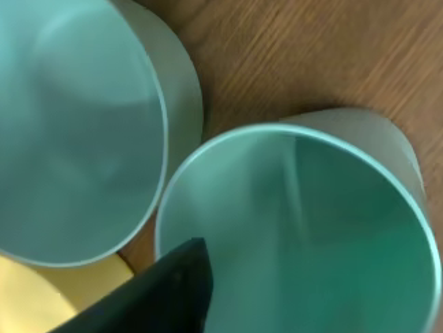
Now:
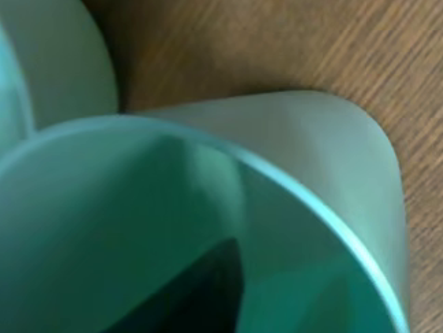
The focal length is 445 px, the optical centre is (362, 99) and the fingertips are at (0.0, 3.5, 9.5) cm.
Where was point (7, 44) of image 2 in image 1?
[153, 71]
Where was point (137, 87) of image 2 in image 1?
[215, 105]
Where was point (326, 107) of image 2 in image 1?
[368, 120]
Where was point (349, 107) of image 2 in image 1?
[383, 120]
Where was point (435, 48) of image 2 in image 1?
out of view
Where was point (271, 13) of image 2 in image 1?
[322, 50]
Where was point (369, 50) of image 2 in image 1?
[396, 78]
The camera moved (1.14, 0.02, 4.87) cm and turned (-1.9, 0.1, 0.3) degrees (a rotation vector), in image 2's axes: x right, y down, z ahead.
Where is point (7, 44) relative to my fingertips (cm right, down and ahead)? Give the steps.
Match in image 1: (153, 71)
Lens distortion: small
Without the rotation = (153, 71) rotated by (1.9, -0.1, -0.3) degrees = (151, 57)
Parallax in x = 151 - 7 = 144 px
Pixels from centre = 151 - 362 = -211 px
Depth = (focal length · move right - pixels from centre · move ahead) / parallax = (445 · 1.14 - (-211) · 4.87) / 144 = (507.3 - (-1027.57)) / 144 = 1534.87 / 144 = 10.7 cm
Right of the camera = (x - centre x) · depth / focal length = (7 - 362) · 10.7 / 445 = -8.5 cm
Down from the camera = (y - centre y) · depth / focal length = (44 - 99) · 10.7 / 445 = -1.3 cm
From the fingertips = (right, down, depth) - fingertips = (-8.5, -1.3, 10.7) - (0.0, 3.5, 9.5) = (-8.5, -4.8, 1.2) cm
Between the fingers? no
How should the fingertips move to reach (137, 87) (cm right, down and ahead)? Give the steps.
Match in image 1: (215, 105)
Lens distortion: small
Without the rotation = (215, 105) rotated by (1.9, -0.1, -0.3) degrees = (214, 91)
Parallax in x = 214 - 137 = 77 px
Pixels from centre = 214 - 362 = -148 px
Depth = (focal length · move right - pixels from centre · move ahead) / parallax = (445 · 1.14 - (-148) · 4.87) / 77 = (507.3 - (-720.76)) / 77 = 1228.06 / 77 = 15.9 cm
Right of the camera = (x - centre x) · depth / focal length = (137 - 362) · 15.9 / 445 = -8.0 cm
Down from the camera = (y - centre y) · depth / focal length = (87 - 99) · 15.9 / 445 = -0.4 cm
From the fingertips = (right, down, depth) - fingertips = (-8.0, -0.4, 15.9) - (0.0, 3.5, 9.5) = (-8.0, -3.9, 6.4) cm
Between the fingers? no
